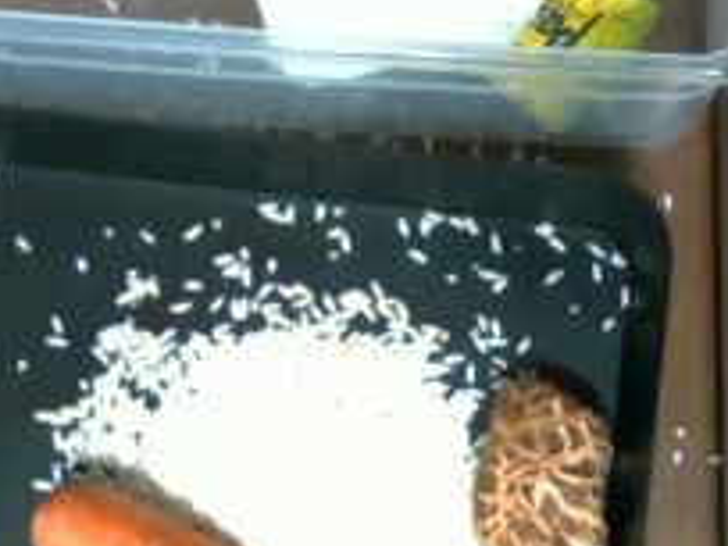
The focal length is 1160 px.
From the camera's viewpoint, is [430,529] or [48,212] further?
[48,212]

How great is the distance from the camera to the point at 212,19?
0.409 meters

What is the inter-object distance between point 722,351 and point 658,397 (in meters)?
0.026

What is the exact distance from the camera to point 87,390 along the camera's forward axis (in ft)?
1.280

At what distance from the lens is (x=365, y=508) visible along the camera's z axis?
1.205 ft

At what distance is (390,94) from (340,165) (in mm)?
37

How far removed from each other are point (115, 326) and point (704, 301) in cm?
18.8

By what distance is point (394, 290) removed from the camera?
38.0 cm

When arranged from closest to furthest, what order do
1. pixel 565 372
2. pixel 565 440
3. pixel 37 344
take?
pixel 565 440
pixel 565 372
pixel 37 344

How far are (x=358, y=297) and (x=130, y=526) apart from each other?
0.316ft

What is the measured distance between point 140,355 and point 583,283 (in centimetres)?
14.2

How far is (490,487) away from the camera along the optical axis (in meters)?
0.347

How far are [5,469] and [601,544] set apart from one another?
0.613ft

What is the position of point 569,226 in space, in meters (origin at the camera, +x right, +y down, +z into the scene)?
(0.067, -0.015, 0.374)

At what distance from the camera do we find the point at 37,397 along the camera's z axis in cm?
39.3

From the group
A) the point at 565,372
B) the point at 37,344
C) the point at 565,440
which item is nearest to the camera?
the point at 565,440

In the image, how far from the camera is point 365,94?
1.169 ft

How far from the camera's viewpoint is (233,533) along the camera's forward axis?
14.64 inches

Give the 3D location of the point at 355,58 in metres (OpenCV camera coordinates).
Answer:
(-0.001, -0.055, 0.310)

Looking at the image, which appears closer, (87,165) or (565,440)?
(565,440)

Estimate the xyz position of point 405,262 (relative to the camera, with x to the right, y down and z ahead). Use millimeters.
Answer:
(15, -3, 382)

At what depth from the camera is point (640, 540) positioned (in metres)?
0.350

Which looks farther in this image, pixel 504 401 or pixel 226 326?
pixel 226 326
